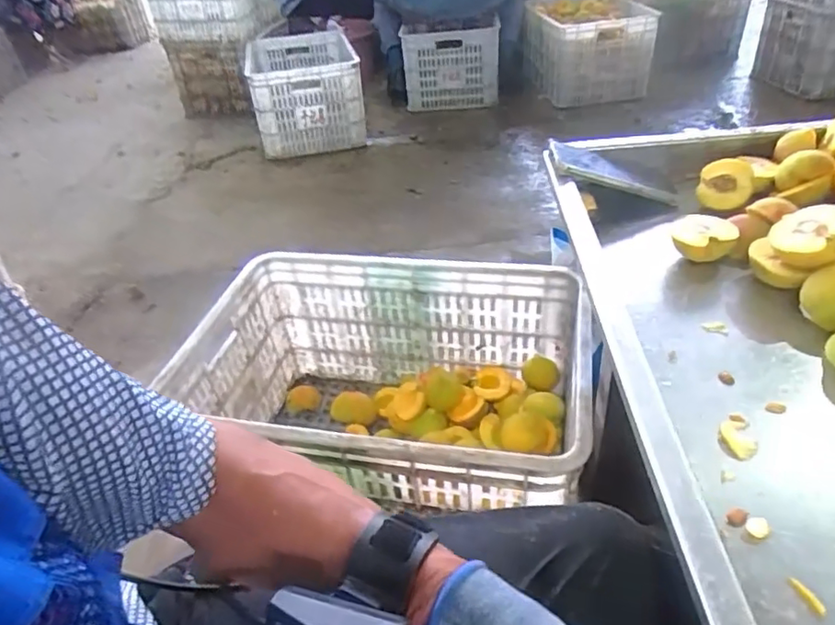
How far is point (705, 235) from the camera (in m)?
0.59
